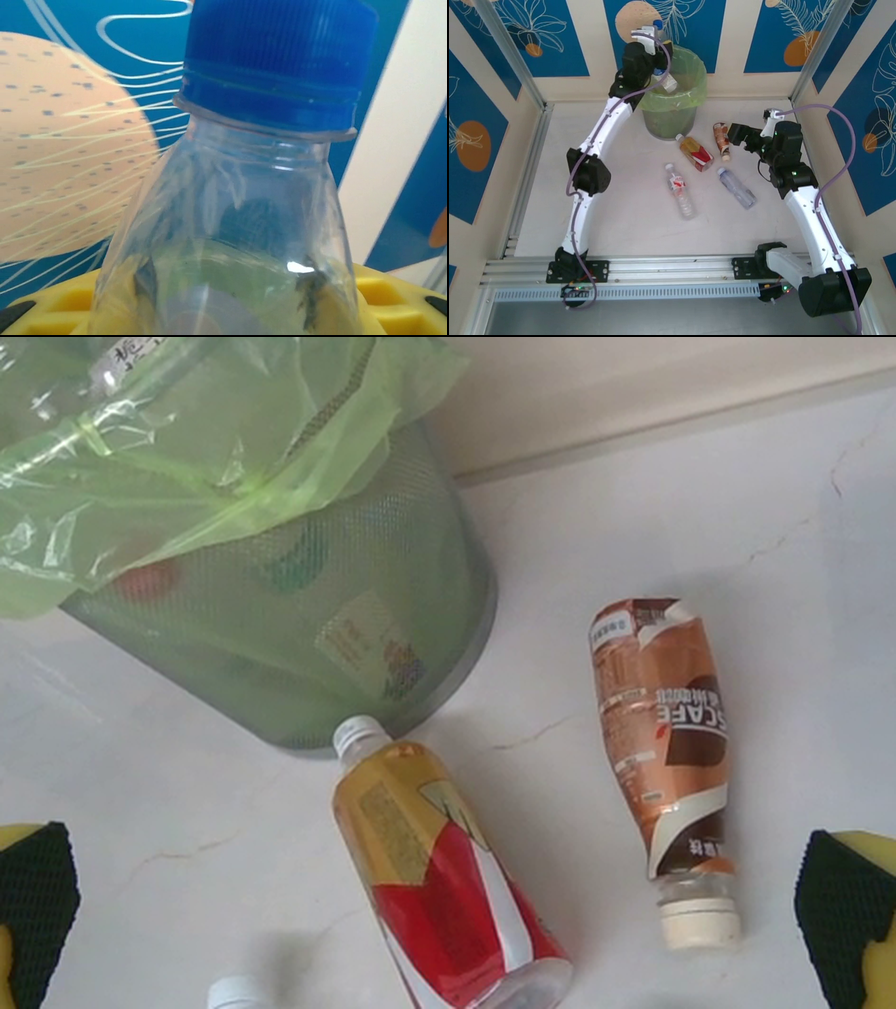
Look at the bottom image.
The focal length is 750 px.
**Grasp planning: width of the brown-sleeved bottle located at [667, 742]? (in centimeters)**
5.1

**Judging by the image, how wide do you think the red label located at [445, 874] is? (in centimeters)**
6.1

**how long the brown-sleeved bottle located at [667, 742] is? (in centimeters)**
16.1

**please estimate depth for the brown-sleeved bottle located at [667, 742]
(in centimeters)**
34.1

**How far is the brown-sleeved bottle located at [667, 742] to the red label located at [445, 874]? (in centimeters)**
11.8

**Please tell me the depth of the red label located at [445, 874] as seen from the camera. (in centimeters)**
33.5

